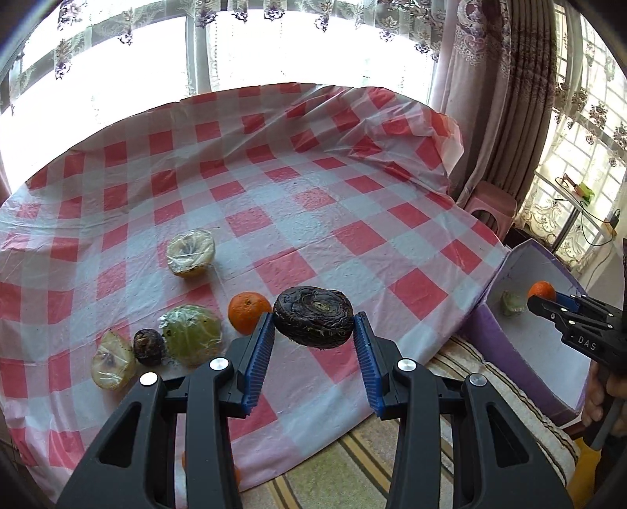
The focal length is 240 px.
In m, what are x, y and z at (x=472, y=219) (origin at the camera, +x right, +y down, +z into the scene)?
(0.288, -0.073, 0.369)

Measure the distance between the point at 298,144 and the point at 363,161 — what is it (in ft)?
0.535

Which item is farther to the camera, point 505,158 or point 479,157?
point 505,158

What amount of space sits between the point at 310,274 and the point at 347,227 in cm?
10.1

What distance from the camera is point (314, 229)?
0.331 meters

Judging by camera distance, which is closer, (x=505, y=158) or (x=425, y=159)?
(x=425, y=159)

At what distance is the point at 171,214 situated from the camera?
35.2 cm

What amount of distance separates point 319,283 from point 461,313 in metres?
0.170

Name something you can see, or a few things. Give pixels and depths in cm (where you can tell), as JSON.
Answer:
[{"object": "table", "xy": [274, 188], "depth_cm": 40.8}, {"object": "window", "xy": [314, 47]}, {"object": "cloth", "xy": [65, 376]}]

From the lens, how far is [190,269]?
23.4 centimetres

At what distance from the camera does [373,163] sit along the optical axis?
19.15 inches

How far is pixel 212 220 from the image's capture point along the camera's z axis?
13.37 inches

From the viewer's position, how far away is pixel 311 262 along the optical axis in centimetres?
28.6

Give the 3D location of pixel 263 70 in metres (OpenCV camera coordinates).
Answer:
(-0.144, -0.532, 0.511)

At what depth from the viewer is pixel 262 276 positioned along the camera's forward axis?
268 mm

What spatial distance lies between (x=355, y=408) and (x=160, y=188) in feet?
1.623

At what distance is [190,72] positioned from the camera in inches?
18.07

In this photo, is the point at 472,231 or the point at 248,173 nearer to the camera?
the point at 472,231
